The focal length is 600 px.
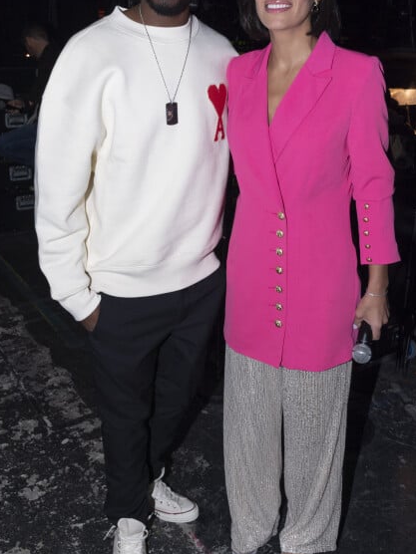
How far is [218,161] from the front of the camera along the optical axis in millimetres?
1833

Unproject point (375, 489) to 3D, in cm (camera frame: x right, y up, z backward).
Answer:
(69, -88, -252)

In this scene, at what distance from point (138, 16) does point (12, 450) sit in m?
1.95

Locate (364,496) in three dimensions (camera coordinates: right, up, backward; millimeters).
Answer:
(636, -891, -2483)

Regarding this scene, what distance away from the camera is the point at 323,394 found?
1.87 meters

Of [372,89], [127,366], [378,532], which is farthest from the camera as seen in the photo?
[378,532]

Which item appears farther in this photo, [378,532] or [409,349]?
[409,349]

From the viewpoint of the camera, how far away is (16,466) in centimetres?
262

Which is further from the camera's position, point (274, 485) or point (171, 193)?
point (274, 485)

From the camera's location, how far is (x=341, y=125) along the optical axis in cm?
161

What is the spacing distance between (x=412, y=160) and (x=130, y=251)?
1867mm

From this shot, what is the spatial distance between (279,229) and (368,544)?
4.21 feet

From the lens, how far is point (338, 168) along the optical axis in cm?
169

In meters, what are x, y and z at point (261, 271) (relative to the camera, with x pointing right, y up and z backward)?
(0.16, 0.02, -1.81)

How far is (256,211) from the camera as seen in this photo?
1.77 m

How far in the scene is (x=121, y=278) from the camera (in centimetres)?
180

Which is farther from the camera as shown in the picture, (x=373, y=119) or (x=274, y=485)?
(x=274, y=485)

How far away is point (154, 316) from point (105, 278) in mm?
192

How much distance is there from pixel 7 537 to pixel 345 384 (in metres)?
1.36

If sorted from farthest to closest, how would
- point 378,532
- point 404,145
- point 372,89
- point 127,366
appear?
point 404,145 > point 378,532 > point 127,366 > point 372,89

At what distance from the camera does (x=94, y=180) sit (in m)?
1.79

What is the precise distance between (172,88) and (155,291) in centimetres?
60

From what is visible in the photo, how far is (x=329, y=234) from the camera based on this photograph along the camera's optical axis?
1729mm
